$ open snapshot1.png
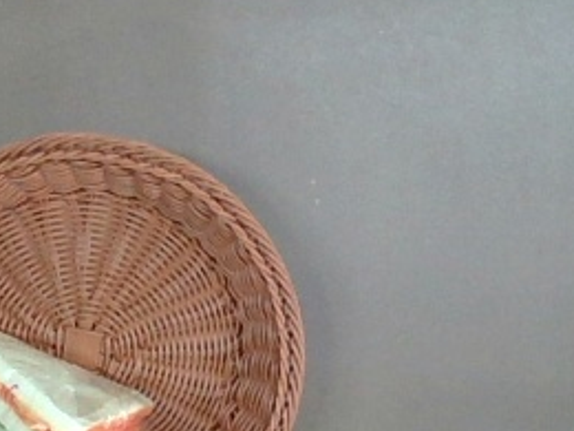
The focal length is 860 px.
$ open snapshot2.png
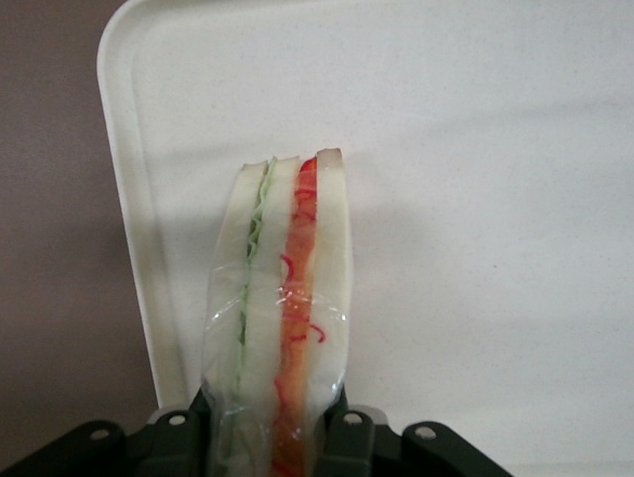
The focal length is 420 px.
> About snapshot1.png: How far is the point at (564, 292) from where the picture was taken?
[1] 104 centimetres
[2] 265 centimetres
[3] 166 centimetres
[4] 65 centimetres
4
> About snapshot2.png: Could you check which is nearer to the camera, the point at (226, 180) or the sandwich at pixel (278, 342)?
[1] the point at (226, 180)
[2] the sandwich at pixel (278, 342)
2
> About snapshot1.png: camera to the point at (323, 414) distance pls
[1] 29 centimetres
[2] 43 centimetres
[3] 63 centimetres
3
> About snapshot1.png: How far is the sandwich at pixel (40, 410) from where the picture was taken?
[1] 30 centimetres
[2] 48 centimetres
2
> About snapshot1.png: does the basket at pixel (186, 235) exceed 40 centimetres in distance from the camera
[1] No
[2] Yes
2
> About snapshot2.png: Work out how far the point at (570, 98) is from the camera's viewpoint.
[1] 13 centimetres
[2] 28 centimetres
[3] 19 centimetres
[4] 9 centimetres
3
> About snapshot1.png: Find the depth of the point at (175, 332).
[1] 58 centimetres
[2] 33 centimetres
1
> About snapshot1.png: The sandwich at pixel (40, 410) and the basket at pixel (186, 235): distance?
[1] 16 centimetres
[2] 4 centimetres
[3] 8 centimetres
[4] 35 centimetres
1
